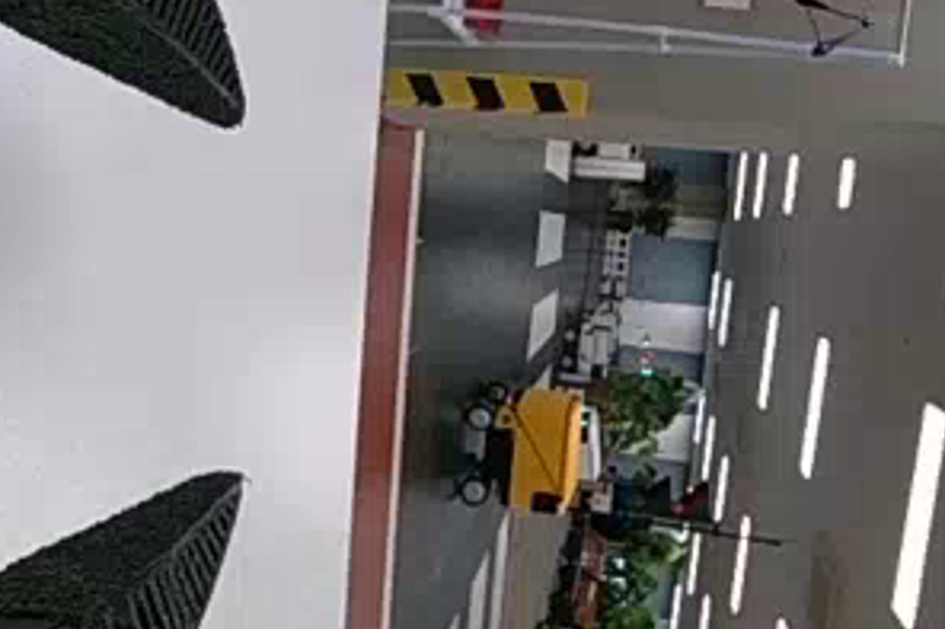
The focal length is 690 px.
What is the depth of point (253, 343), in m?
0.380
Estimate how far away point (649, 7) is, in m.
1.944
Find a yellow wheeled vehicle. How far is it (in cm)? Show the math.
Location: (528, 419)
Opposite edges: (516, 504), (526, 389)
Span in the image = √((526 − 516)² + (504 − 389)²) = 115 px
True span ≈ 72.4 cm
Distance = focal length × true span ÷ span in the image = 690 × 72.4 ÷ 115 = 434.4 cm
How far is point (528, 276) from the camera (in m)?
6.435
